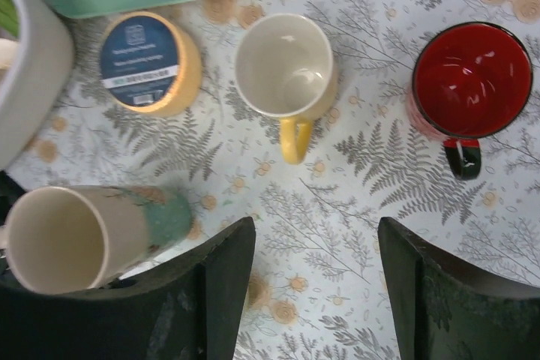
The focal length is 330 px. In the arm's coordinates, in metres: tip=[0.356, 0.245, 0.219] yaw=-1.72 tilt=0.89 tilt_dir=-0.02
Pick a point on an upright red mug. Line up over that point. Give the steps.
Upright red mug: pixel (471, 80)
Going straight down, the gripper lands at: (349, 201)
Offset right in the picture ≈ 0.122 m
Offset up in the picture ≈ 0.118 m
Picture right, in the arm's axes = (cos(yaw), sin(yaw)) = (cos(-1.72), sin(-1.72)) = (-0.149, -0.989)
Picture up, in the arm's axes = (-sin(yaw), cos(yaw)) = (0.989, -0.149)
Move = offset right * picture right + offset up * picture up = 0.122 * (-0.149, -0.989) + 0.118 * (0.989, -0.149) = (0.099, -0.138) m
New position = tip + move = (0.356, 0.245) + (0.099, -0.138) = (0.455, 0.107) m
Length of the move = sqrt(0.099^2 + (-0.138)^2) = 0.170 m
Lined up already (within 0.02 m)? 0.170 >= 0.02, so no
